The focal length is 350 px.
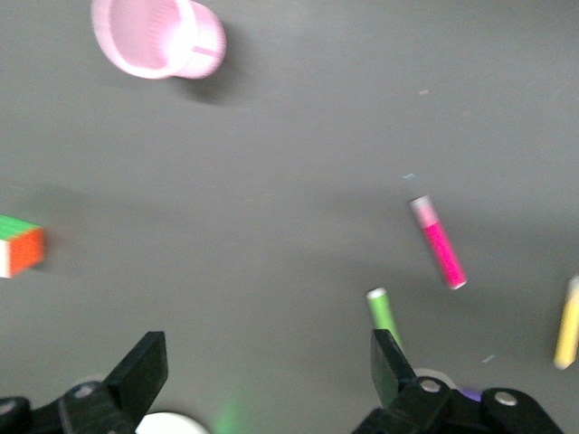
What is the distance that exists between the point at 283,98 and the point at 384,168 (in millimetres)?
147

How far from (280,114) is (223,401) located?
1.561 feet

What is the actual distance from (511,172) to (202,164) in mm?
376

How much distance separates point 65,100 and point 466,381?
676 mm

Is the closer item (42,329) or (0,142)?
(0,142)

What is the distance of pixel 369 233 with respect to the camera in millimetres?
454

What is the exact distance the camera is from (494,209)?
0.42 m

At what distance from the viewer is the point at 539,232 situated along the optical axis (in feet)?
1.39

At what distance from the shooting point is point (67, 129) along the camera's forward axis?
463mm

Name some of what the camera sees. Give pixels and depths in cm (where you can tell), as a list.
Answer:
- colour cube (21, 246): 49.6 cm
- pink marker (438, 243): 44.0 cm
- pink mesh cup (159, 38)

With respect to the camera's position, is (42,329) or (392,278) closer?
(392,278)

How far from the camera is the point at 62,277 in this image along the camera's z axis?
1.792 ft

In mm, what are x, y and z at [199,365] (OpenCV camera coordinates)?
(-151, 236, 568)

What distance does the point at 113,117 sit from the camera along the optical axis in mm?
449

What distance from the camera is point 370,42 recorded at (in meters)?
0.38

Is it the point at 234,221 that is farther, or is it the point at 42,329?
the point at 42,329

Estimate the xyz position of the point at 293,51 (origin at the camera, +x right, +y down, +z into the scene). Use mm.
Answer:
(1, -192, 394)

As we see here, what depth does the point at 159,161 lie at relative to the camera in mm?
460
